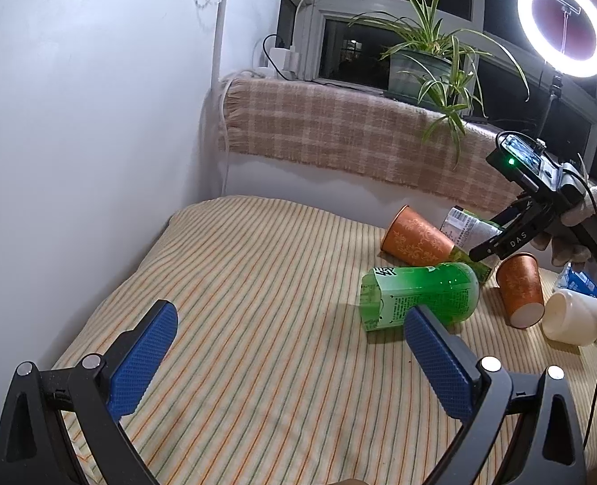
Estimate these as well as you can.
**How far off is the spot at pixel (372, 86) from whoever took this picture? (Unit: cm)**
Approximately 102.0 cm.

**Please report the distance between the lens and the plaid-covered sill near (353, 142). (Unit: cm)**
Approximately 41.4 cm.

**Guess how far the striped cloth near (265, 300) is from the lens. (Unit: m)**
Approximately 0.269 m.

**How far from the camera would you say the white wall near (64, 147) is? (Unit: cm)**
Approximately 18.1 cm.

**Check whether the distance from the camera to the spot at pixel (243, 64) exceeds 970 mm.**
No.

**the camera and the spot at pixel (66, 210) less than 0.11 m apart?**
No.

